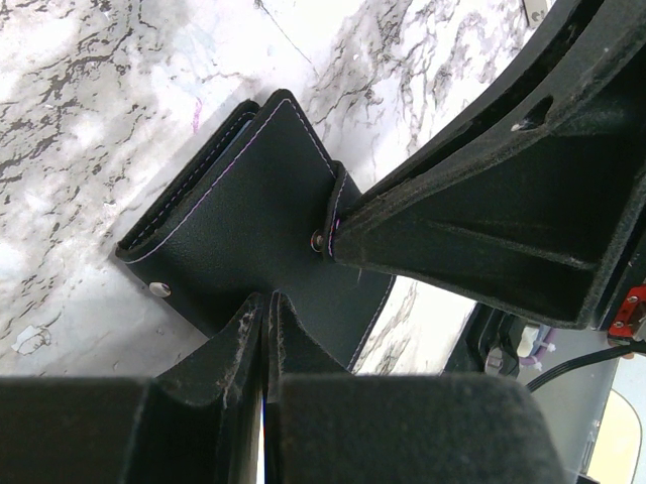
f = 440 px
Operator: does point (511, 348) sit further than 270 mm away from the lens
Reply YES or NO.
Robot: YES
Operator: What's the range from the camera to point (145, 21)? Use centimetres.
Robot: approximately 12.5 cm
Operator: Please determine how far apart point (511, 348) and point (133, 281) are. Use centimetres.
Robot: approximately 32.7 cm
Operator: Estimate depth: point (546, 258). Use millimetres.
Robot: approximately 134 mm
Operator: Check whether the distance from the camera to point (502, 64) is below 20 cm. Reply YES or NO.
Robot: NO
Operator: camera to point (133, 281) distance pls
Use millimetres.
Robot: approximately 129 mm
